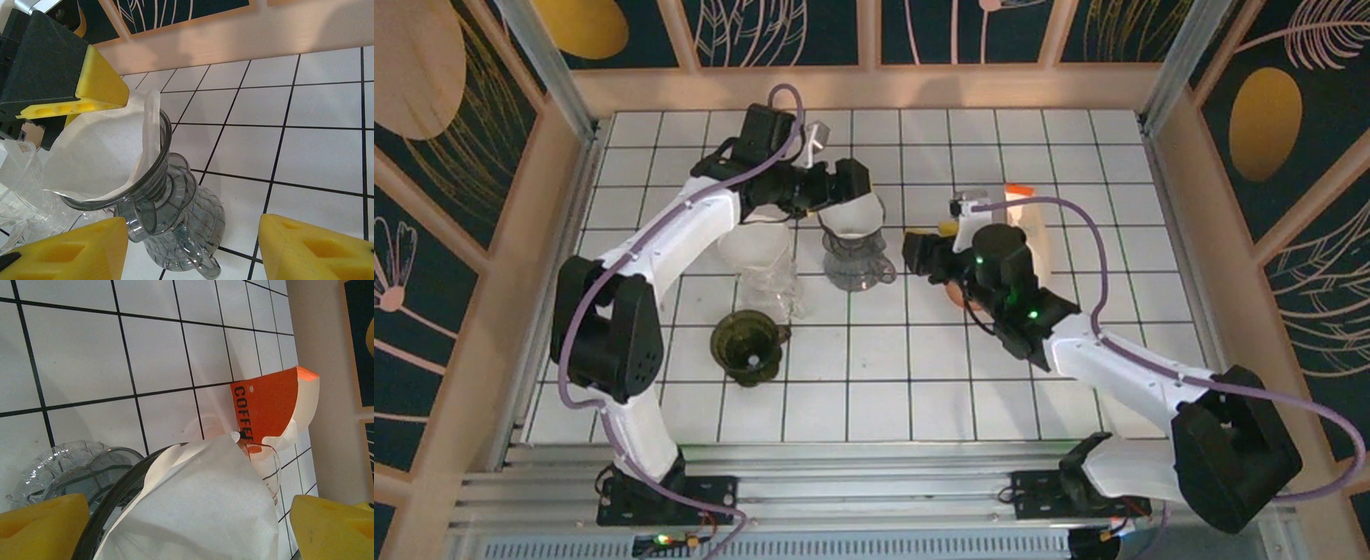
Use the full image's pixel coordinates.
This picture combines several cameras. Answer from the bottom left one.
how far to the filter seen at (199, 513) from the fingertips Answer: Estimated at 29 millimetres.
